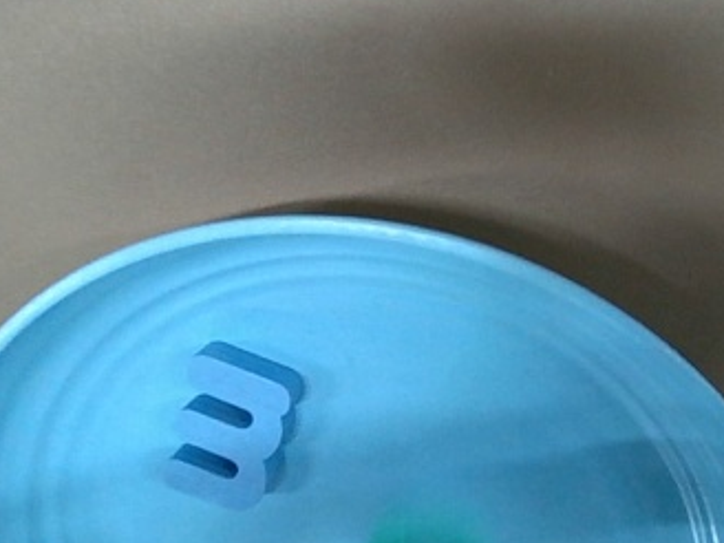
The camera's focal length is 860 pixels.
<question>Is there a blue plate in view?</question>
<answer>Yes.</answer>
<question>Report the depth value at point [698, 411]. (in cm) Round it. Number only.</question>
<answer>15</answer>
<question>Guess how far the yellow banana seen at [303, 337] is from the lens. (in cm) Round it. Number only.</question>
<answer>Not found.</answer>
<question>Where along the depth axis is point [126, 281], counting from the camera? (in cm) Round it. Number only.</question>
<answer>17</answer>
